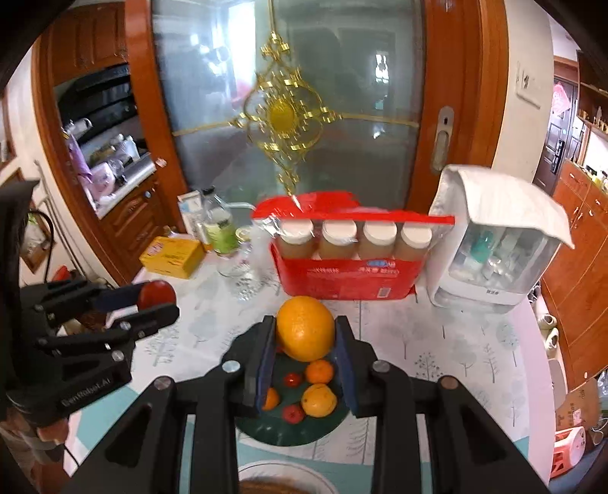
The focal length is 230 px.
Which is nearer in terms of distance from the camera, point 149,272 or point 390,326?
point 390,326

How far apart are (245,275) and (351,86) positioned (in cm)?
46.2

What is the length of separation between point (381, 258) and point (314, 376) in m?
0.222

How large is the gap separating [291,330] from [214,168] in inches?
22.52

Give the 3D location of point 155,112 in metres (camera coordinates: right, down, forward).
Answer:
(-0.379, -0.379, 0.408)

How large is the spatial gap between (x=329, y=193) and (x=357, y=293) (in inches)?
8.59

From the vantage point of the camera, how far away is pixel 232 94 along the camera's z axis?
0.403 meters

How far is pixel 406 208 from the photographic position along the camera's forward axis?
1.749 feet

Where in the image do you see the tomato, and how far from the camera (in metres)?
(156, 294), 0.147 metres

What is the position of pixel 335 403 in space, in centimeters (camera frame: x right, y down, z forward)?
(4.6, 21.7, 30.4)

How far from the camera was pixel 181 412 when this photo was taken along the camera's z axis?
6.3 centimetres

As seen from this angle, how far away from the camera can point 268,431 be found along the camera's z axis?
0.296 metres

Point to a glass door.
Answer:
[288,106]

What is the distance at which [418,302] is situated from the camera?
1.530ft

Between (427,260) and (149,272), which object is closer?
(427,260)

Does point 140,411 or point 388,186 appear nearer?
point 140,411

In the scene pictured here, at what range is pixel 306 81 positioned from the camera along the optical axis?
1.201 ft

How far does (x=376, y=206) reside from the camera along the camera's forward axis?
0.555 metres

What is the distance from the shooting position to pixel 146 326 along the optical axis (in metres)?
0.119
